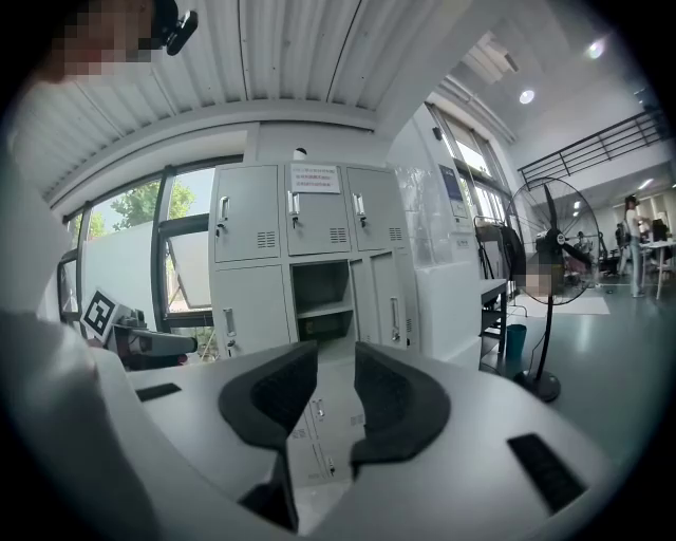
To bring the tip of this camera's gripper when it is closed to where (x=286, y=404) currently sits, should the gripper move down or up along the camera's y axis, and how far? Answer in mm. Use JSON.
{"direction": "down", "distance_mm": 24}

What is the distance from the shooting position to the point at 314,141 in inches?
46.58

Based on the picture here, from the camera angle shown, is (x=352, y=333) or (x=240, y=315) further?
(x=352, y=333)

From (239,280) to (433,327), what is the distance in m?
0.89

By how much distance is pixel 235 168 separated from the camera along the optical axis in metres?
0.57

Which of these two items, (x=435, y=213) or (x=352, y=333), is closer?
(x=352, y=333)

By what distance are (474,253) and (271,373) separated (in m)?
2.30

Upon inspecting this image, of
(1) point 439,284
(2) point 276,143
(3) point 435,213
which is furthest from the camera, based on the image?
(2) point 276,143

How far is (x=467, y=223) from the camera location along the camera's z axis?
155.2 centimetres

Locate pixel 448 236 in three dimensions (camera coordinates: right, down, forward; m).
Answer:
(0.770, -0.211, 0.962)

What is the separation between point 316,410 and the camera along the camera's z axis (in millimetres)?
564

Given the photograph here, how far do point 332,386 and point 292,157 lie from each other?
1.54 m

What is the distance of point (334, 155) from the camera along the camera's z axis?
47.84 inches

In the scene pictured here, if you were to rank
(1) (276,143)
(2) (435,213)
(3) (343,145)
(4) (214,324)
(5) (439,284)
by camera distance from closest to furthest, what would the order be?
(4) (214,324)
(5) (439,284)
(2) (435,213)
(1) (276,143)
(3) (343,145)

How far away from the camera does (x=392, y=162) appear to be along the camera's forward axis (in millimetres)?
1361

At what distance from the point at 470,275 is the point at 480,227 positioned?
4.525 ft

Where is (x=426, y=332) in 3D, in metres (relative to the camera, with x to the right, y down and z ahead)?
(0.452, 0.333, 0.714)

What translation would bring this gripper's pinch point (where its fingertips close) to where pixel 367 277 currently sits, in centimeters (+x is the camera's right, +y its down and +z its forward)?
(11.5, -1.5, 46.0)

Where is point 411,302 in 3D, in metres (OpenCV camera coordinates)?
(0.364, 0.176, 0.728)

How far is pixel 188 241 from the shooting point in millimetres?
1138

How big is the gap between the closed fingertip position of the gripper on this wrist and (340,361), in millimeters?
630

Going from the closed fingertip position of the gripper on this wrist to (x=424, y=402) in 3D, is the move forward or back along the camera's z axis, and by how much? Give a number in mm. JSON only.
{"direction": "back", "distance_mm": 62}

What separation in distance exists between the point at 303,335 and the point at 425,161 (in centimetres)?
211.9

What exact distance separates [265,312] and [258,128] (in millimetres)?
1516

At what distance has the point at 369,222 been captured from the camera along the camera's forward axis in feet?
2.31

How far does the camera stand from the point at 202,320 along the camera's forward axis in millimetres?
1108

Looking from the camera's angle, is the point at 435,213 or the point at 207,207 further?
the point at 207,207
